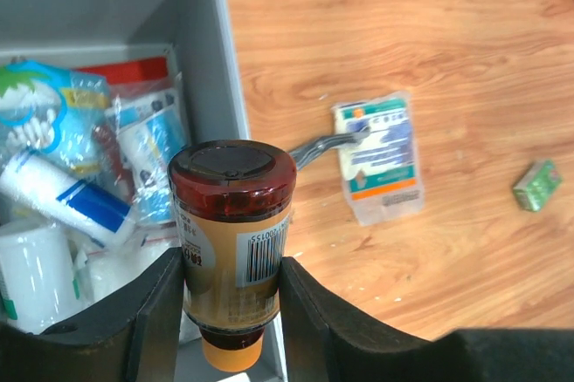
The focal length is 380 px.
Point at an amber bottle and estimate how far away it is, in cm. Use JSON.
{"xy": [234, 218], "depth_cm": 11.3}
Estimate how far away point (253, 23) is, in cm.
33.8
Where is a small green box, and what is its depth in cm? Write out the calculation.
Position in the image: (537, 184)
Opposite edges: (520, 205), (554, 165)
Size in pixels = √((554 - 520)² + (205 - 165)²) = 52 px
True size ≈ 6.3 cm
Depth = focal length · true size / size in pixels = 380 · 6.3 / 52 = 46.0 cm
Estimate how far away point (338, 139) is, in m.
0.353
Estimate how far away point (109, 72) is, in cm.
27.5
